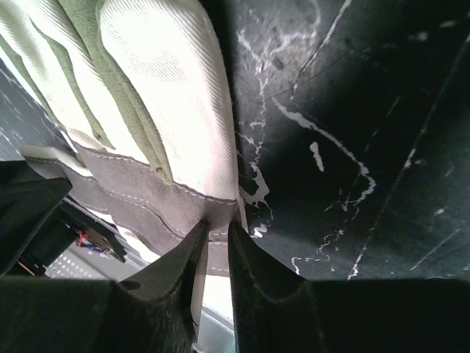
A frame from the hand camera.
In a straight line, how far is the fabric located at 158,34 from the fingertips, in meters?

0.091 m

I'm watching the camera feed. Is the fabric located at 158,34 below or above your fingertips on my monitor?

above

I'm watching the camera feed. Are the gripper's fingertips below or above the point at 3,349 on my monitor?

above

